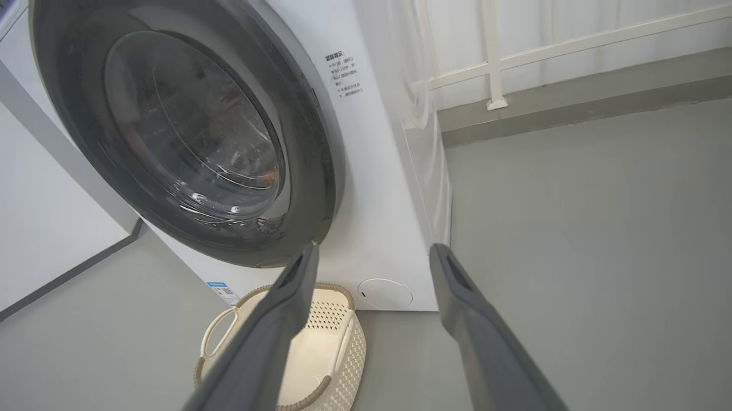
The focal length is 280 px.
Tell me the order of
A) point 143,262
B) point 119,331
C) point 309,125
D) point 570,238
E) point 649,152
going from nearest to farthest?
point 309,125, point 570,238, point 649,152, point 119,331, point 143,262

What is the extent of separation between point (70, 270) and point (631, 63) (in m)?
2.644

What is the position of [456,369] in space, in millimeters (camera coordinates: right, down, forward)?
(148, 267, 442)

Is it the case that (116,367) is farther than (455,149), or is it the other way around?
(455,149)

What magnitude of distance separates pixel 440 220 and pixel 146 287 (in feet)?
3.577

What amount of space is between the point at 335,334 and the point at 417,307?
186 millimetres

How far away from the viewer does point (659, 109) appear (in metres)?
0.778

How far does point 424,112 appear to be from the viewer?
0.510 metres

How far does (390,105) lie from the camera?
1.055 ft

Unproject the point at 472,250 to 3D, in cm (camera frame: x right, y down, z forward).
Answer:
(24.2, 10.4, 62.5)

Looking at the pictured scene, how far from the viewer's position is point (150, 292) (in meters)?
0.963

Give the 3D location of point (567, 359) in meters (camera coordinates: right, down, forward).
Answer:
(0.298, 0.230, 0.398)

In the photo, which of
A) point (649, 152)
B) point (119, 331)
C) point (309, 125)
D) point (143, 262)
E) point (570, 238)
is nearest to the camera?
point (309, 125)

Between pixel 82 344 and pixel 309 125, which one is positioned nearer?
pixel 309 125

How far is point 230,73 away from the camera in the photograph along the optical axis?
0.979ft

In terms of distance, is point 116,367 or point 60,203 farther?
point 60,203

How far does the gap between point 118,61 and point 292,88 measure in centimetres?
28.7

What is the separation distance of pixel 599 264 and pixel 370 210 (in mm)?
441

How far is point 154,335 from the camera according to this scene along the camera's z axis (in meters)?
0.770

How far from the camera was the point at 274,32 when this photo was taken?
25.7 cm

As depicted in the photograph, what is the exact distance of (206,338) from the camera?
0.504 m

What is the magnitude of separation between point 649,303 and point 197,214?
0.764m

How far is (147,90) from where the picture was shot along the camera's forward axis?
41.8cm
